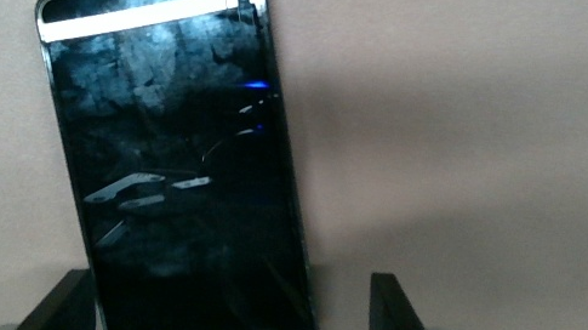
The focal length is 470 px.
| sideways alignment to the phone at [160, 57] | Left 23 mm. |
| the phone offset above or below gripper aim (wrist camera) | Up 79 mm. |
